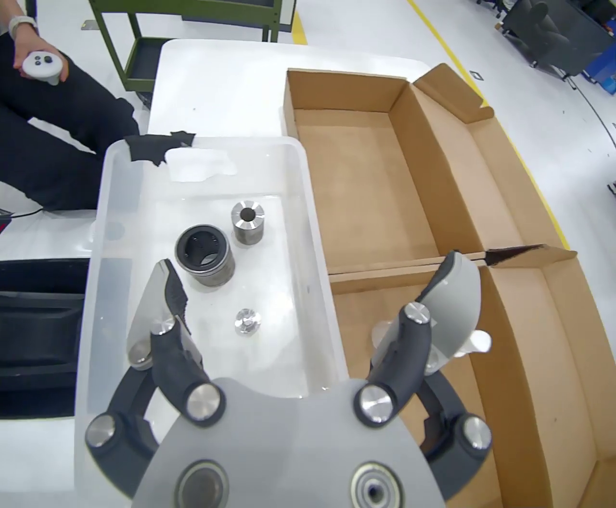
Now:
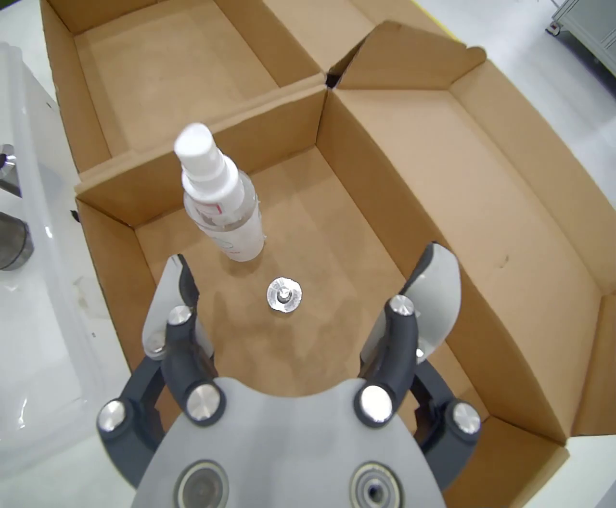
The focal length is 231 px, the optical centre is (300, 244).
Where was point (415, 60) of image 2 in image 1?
[537, 258]
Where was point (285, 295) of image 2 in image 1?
hidden
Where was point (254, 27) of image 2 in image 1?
[428, 176]
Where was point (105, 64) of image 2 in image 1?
[308, 149]
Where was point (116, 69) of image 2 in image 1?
[316, 158]
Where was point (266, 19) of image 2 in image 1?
[446, 183]
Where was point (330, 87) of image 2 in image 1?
[487, 264]
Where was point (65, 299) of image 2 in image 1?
[336, 377]
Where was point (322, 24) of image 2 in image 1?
[479, 198]
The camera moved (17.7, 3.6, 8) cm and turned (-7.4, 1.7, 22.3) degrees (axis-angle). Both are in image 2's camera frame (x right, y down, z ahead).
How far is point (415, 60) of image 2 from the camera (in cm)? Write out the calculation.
In image 1: (537, 258)
Lens distortion: too large to triangulate
Depth ≈ 20.6 cm
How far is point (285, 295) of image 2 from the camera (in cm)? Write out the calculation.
In image 1: hidden, so can't triangulate
Depth ≈ 19.7 cm
